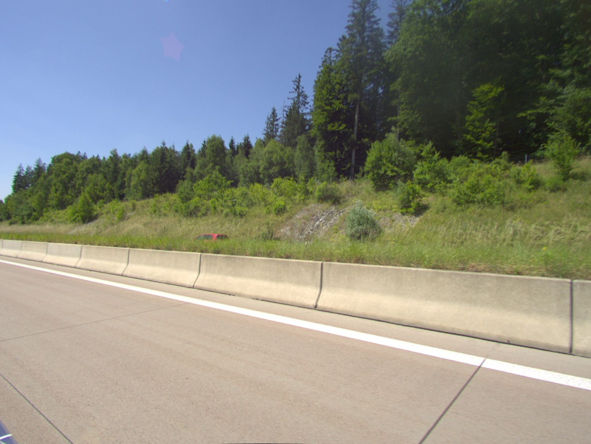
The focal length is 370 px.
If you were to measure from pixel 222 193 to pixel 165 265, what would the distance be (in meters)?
50.5

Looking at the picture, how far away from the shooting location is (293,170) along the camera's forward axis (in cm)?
6928

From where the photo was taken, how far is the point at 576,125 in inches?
1564

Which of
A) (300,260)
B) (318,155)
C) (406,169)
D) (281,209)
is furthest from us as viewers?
(318,155)

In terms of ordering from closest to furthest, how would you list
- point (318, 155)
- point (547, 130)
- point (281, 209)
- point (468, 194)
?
1. point (468, 194)
2. point (281, 209)
3. point (547, 130)
4. point (318, 155)

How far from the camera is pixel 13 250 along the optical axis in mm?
17910

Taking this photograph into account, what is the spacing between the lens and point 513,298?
495cm

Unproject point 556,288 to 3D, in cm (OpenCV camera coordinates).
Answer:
(312, 77, 470)

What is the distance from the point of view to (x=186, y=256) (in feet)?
29.9

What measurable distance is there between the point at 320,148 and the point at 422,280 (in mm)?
59215

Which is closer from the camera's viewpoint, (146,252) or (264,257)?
(264,257)

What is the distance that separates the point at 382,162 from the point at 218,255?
3668cm

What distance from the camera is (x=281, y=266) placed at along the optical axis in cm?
726

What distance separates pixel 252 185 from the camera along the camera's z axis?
209 ft

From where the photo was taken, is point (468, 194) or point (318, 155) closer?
point (468, 194)

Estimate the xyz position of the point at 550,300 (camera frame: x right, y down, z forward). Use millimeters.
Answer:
(3064, 920, 4718)

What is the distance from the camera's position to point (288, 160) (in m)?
69.1

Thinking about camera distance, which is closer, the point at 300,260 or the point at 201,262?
the point at 300,260

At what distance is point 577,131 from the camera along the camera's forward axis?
40.3 metres

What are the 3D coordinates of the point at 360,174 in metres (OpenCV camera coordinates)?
(9.99, -7.17, 58.00)

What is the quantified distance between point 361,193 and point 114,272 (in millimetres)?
37318

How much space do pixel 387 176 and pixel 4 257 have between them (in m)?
36.3

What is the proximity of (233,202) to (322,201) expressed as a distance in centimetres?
1459
